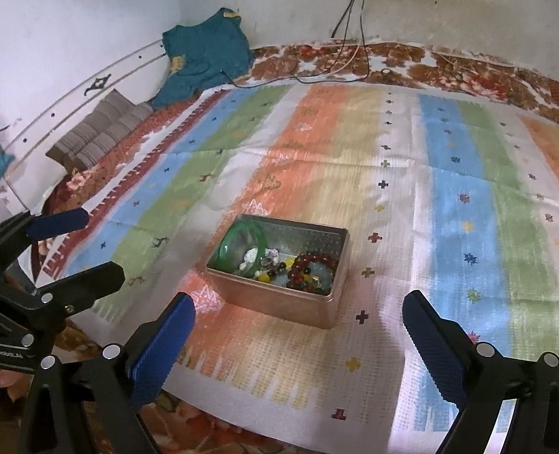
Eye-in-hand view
Say which is more distant from the camera: the surface at column 231, row 140 or the surface at column 267, row 358.
=> The surface at column 231, row 140, by depth.
For the surface at column 290, row 102 and the surface at column 255, row 424, whose distance to the camera is larger?
=> The surface at column 290, row 102 is the more distant one.
Which one is farther, camera-wise: the surface at column 352, row 89 or the surface at column 339, row 179?
=> Looks like the surface at column 352, row 89.
What distance is there between the surface at column 231, row 140 and the surface at column 255, row 424? Give it in cm.
=> About 55.0 centimeters.
I need the actual distance from the surface at column 290, row 102 to the surface at column 220, row 345, not the on-screen one. Give it in cm.
=> About 62.3 centimeters apart.
